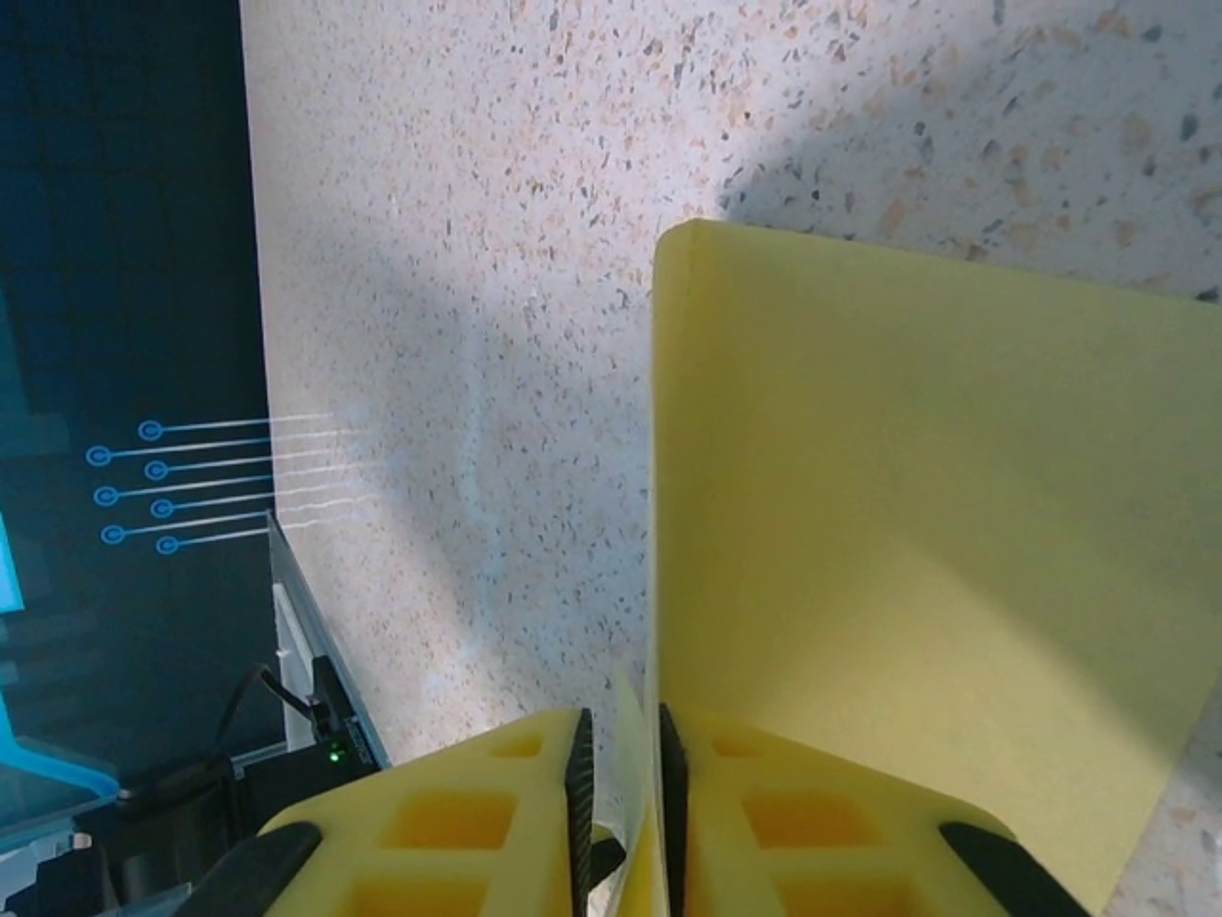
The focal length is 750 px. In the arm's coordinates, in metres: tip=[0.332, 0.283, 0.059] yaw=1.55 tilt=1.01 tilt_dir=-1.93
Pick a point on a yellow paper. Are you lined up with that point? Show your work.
Yellow paper: at (940, 497)
Where the gripper would land if lowered straight down: (874, 651)
Gap right in the image ≈ 0.009 m
Gap up in the image ≈ 0.026 m
Image right, in the arm's axes = (cos(yaw), sin(yaw)) = (cos(1.55), sin(1.55)) = (0.021, 1.000)
Image up, in the arm's axes = (-sin(yaw), cos(yaw)) = (-1.000, 0.021)
Move = gap right × image right + gap up × image up = 0.009 × (0.021, 1.000) + 0.026 × (-1.000, 0.021) = (-0.026, 0.010) m
New position = tip + move = (0.332, 0.283) + (-0.026, 0.010) = (0.306, 0.293) m
Distance to move = √((-0.026)² + 0.010²) = 0.028 m
Lined up (within 0.02 m)? 0.028 ≥ 0.02, so no
